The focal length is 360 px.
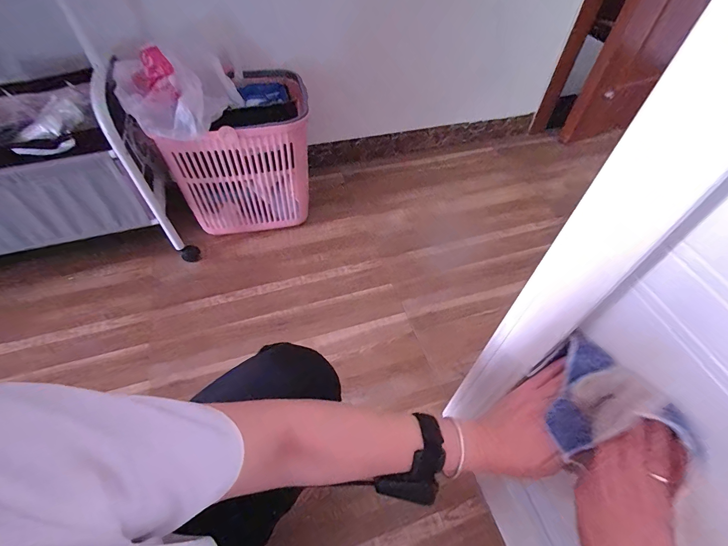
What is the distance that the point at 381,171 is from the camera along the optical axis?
136.4 cm

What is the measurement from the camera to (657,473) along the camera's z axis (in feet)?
0.982

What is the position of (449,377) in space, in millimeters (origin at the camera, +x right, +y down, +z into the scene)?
(191, 236, 810)

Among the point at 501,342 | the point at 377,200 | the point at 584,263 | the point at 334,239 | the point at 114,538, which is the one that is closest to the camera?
the point at 114,538

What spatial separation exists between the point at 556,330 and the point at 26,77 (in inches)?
46.14

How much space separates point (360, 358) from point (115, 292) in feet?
2.279

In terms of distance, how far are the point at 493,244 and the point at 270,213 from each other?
67.6 cm

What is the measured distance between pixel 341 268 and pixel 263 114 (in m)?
0.447

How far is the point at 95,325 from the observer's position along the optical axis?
907 mm

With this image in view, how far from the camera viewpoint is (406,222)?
3.851 feet

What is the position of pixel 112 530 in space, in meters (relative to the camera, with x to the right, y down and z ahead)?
(-0.115, 0.118, 0.165)

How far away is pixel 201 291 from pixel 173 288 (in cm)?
8.2

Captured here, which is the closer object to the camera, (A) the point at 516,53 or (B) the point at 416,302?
(B) the point at 416,302

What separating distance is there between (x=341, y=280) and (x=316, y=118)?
2.037 feet

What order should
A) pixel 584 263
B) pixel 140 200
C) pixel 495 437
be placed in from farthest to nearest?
pixel 140 200 → pixel 495 437 → pixel 584 263

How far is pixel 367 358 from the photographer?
0.843 meters

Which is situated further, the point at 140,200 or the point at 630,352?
the point at 140,200

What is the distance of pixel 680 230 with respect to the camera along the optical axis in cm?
25.9

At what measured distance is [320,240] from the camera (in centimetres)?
108.9

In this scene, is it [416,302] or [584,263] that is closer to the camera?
[584,263]

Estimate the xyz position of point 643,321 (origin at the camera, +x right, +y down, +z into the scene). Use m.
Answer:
(0.246, 0.042, 0.317)

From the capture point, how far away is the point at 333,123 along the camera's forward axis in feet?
4.345

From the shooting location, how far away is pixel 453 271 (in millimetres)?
1021
